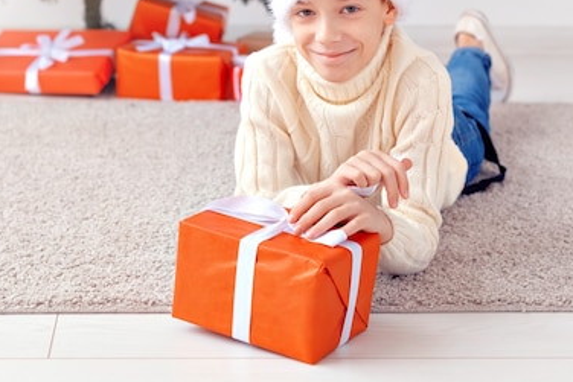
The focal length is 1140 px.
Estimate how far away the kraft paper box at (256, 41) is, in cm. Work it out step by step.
Edge pixels: (236, 48), (272, 34)
True span ≈ 10.1 cm
Span in the image = √((272 - 236)² + (48 - 34)²) = 39 px
Distance = focal length × true span / span in the image = 1140 × 10.1 / 39 = 295.2 cm
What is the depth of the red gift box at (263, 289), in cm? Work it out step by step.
Edge pixels: (177, 248), (371, 308)
True span ≈ 24.6 cm
Span in the image = √((371 - 177)² + (308 - 248)²) = 203 px
Distance = focal length × true span / span in the image = 1140 × 24.6 / 203 = 138.1 cm
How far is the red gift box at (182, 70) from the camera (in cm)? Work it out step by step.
Edge pixels: (115, 64), (234, 66)
True span ≈ 28.7 cm
Span in the image = √((234 - 115)² + (66 - 64)²) = 119 px
Distance = focal length × true span / span in the image = 1140 × 28.7 / 119 = 274.9 cm
